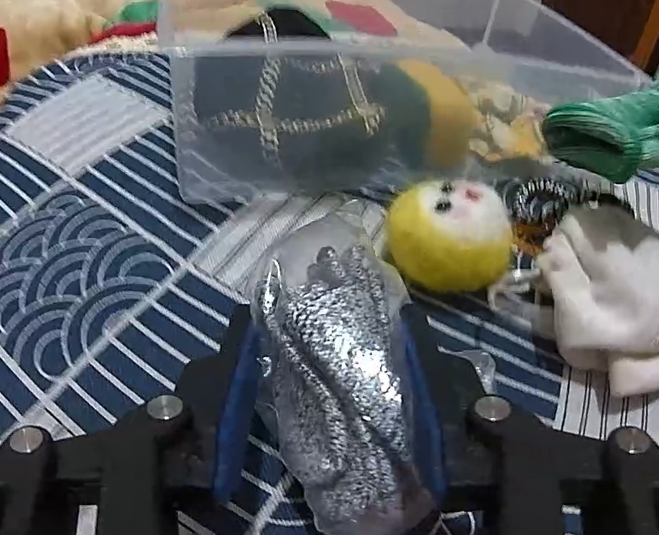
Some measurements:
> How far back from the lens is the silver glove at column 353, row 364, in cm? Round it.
Approx. 11 centimetres.
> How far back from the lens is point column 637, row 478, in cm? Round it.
Approx. 6 centimetres.
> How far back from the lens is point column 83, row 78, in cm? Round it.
Approx. 25 centimetres.
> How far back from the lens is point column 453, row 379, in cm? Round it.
Approx. 9 centimetres.
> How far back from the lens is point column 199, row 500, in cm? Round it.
Approx. 7 centimetres.
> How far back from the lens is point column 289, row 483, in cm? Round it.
Approx. 13 centimetres.
